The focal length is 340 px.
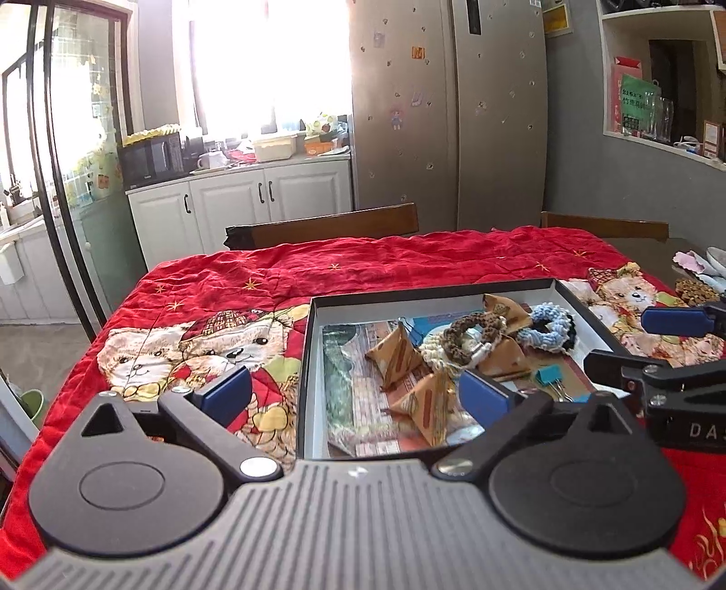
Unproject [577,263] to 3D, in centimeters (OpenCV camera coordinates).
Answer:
(38.2, -4.3, 50.1)

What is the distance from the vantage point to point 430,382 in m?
0.25

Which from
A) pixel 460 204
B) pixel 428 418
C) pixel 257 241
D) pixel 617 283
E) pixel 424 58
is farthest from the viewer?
pixel 460 204

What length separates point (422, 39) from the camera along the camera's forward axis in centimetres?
108.7

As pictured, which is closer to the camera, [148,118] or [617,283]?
[617,283]

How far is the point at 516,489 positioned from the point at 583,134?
1580 millimetres

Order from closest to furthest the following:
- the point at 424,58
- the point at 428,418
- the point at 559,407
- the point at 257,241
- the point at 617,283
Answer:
the point at 559,407, the point at 428,418, the point at 617,283, the point at 257,241, the point at 424,58

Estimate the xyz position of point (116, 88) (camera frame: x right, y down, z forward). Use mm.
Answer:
(-1594, -1314, 1490)

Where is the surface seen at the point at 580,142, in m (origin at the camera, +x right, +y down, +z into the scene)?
(0.966, -0.634, 1.140)

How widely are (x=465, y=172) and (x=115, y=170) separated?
205.0 centimetres

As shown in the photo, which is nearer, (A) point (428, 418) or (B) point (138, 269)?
(A) point (428, 418)

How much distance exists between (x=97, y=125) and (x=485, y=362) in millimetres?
2303

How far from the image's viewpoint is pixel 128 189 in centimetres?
165.7

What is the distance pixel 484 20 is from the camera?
3.388 feet

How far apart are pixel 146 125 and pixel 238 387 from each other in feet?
8.05

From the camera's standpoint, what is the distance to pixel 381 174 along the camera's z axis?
1368mm

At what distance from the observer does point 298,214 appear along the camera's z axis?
178.1cm

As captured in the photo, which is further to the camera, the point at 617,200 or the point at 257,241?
the point at 617,200

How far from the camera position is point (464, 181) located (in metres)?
1.39

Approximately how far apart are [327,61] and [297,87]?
25.4 centimetres

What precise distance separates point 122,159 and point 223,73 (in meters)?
0.87

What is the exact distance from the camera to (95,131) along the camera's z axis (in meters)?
1.41

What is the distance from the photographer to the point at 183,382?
0.32 m
